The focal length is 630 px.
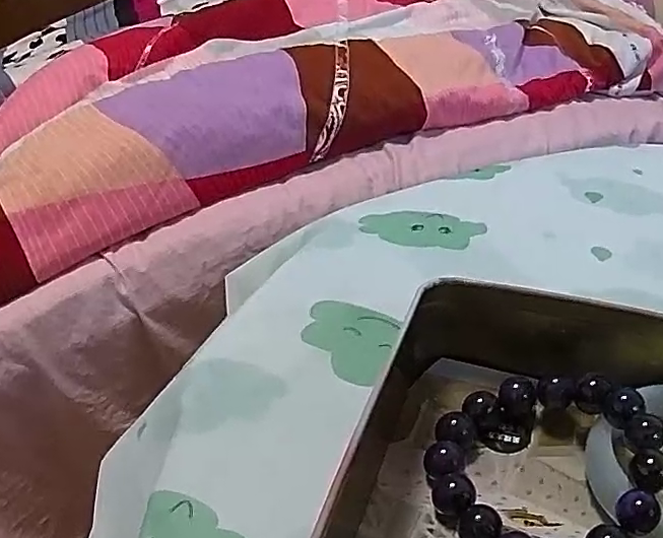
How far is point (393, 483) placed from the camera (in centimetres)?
18.9

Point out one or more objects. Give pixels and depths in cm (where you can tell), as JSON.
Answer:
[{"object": "dark purple bead bracelet", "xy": [478, 526]}, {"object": "patchwork quilt", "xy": [205, 132], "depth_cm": 73.5}, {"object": "pale jade bangle", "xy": [611, 472]}]

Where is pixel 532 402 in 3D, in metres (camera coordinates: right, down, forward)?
(0.069, 0.045, 0.204)

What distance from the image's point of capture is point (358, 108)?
817 millimetres

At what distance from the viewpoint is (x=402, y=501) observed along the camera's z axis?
0.18m

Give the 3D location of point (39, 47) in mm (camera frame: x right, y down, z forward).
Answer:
(-834, -658, 1536)

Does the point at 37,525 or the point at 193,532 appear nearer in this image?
the point at 193,532

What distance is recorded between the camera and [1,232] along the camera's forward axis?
0.64 m

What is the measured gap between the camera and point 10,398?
1.997 feet

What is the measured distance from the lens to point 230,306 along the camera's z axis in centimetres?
36.5

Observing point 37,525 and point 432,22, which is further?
point 432,22

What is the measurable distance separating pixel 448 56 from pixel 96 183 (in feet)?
1.82

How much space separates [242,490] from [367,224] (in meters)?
0.18

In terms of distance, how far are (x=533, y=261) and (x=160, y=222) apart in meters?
0.51

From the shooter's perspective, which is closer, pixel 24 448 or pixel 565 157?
pixel 565 157

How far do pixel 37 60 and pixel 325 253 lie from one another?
1405mm

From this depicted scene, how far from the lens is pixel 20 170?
0.69 m

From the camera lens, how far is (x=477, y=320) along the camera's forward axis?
218mm
